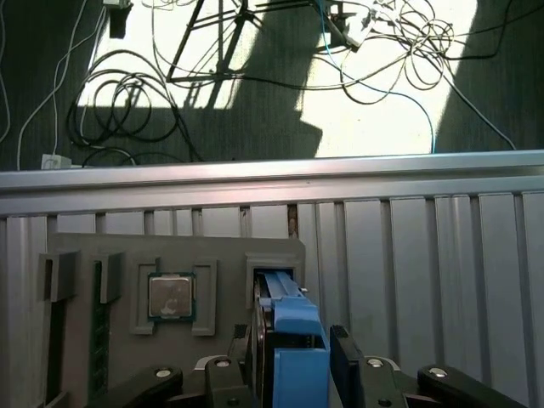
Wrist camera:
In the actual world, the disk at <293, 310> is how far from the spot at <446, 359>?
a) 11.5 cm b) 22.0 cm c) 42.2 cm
b
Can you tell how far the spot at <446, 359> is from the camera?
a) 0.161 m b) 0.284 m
b
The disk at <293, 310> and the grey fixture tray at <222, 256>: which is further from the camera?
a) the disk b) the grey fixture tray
b
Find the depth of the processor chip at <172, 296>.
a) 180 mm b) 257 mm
b
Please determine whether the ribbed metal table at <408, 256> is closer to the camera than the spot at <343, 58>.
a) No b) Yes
b
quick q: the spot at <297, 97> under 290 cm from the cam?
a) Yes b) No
a
